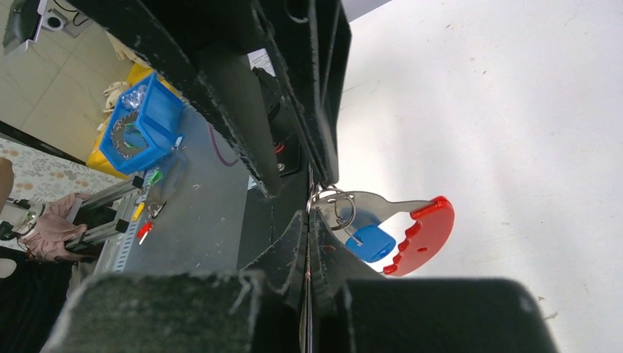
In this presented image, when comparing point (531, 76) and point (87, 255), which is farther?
point (87, 255)

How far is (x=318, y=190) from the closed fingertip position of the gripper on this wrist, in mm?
18

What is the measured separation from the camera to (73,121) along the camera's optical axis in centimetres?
243.6

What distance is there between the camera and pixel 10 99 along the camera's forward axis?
2151 mm

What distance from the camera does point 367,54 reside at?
23.68 inches

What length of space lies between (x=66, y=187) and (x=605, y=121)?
275.2 cm

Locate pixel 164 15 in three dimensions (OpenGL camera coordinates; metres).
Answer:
(-0.050, 0.056, -0.107)

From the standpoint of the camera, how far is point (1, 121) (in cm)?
208.5

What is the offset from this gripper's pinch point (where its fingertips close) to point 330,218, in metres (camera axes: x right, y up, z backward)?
(0.011, -0.002, -0.012)

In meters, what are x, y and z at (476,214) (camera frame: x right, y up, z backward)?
(0.188, -0.040, -0.360)

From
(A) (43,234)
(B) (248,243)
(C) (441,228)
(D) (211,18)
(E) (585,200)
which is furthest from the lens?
(A) (43,234)

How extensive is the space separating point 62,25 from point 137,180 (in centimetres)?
39.3

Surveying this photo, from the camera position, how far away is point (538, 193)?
0.337m

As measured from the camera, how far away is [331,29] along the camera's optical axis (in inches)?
5.12

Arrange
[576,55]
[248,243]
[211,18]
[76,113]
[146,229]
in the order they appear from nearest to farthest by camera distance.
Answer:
1. [211,18]
2. [576,55]
3. [248,243]
4. [146,229]
5. [76,113]

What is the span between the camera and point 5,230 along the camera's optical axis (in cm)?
83.3

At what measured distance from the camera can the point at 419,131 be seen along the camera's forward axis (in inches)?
17.96

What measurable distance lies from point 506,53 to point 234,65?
446 mm

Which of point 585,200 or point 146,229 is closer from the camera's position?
point 585,200

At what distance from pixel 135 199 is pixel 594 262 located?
2.875 ft

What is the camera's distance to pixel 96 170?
93.53 inches

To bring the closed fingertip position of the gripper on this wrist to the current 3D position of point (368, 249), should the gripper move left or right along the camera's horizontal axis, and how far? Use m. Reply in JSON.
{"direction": "right", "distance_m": 0.033}

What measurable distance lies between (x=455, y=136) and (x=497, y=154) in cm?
5.8

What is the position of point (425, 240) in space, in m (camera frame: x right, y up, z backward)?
(0.069, -0.038, -0.194)

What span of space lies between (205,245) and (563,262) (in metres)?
0.519

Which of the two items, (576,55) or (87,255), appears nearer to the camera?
(576,55)

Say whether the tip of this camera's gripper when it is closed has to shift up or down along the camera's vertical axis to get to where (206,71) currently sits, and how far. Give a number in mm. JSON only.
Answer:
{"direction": "up", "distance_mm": 59}
